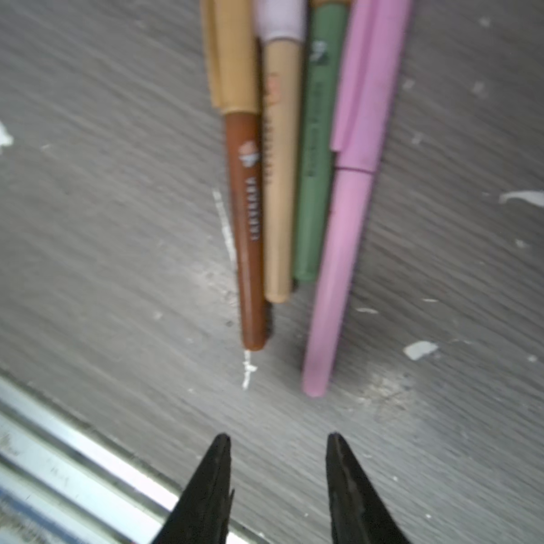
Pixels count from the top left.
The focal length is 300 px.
Counting only the direction the gripper points, the brown pen at (251, 236) is ahead of the jaw tips by 3.8 centimeters.
From the hand camera's perspective, the pink pen at (339, 236) is offset from the gripper centerline by 5.3 centimeters up.
In the photo, the brown pen at (251, 236) is found to the left of the gripper.
To line up on the brown pen at (251, 236), the camera view shows the gripper should go up.
In the left-right direction, the pink pen at (339, 236) is displaced from the claw by 1.7 centimeters right.
To be level with the pink pen at (339, 236), the gripper must still advance 3.3 centimeters.
